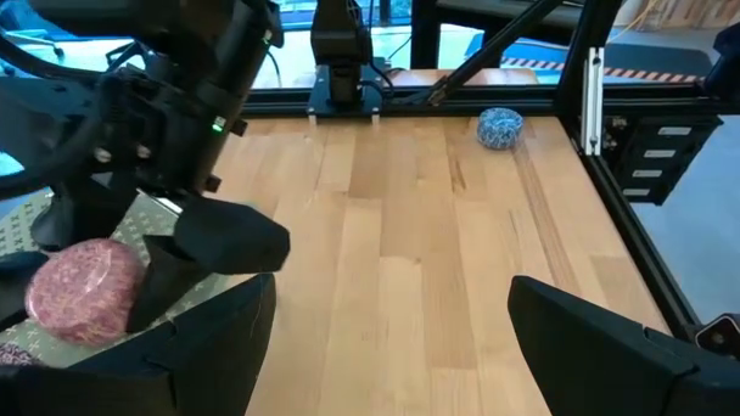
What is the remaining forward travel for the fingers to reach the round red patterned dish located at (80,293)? 4.0 inches
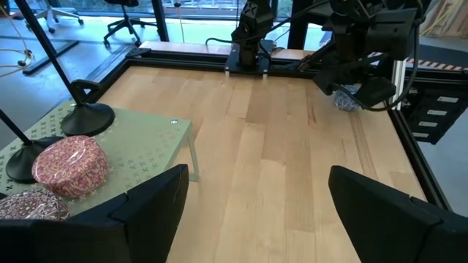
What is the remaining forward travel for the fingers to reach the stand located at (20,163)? 5.6 inches
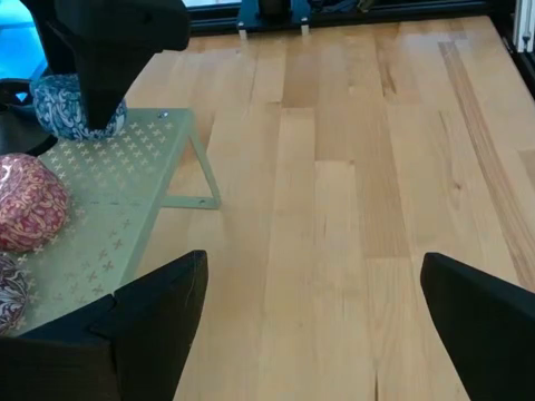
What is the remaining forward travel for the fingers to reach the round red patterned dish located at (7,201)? 4.2 inches
